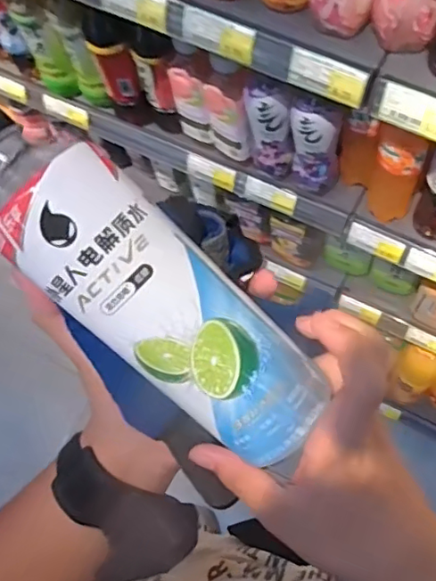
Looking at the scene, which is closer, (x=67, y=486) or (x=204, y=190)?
(x=67, y=486)

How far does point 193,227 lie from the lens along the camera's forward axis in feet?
0.957

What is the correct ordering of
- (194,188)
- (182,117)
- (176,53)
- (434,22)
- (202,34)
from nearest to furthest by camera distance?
(434,22)
(202,34)
(176,53)
(182,117)
(194,188)

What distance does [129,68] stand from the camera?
2.784 feet

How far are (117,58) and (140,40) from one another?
2.25 inches

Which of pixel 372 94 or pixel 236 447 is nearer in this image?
pixel 236 447

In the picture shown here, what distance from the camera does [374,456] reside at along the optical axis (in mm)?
277

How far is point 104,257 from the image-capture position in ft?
0.835

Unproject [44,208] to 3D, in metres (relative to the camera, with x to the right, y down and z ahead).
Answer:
(-0.071, -0.033, 0.248)

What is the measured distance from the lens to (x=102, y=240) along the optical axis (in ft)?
0.832

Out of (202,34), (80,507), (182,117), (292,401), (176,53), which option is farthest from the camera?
(182,117)

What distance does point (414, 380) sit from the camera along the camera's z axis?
3.977 feet

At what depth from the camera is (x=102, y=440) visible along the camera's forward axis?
34.3 cm

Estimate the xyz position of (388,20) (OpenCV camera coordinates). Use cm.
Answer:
(16.6, -26.0, 55.0)

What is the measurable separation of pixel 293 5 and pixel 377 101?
13.0 cm

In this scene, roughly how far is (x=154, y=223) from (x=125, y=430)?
0.460 ft

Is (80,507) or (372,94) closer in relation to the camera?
(80,507)

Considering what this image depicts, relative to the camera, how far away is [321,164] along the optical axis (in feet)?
2.567

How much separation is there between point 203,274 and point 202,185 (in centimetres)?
84.1

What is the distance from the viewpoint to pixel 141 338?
265 millimetres

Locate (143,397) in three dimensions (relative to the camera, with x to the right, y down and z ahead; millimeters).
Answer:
(-39, 58, 303)

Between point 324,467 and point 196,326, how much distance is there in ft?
0.314

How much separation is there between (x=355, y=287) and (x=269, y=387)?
33.61 inches
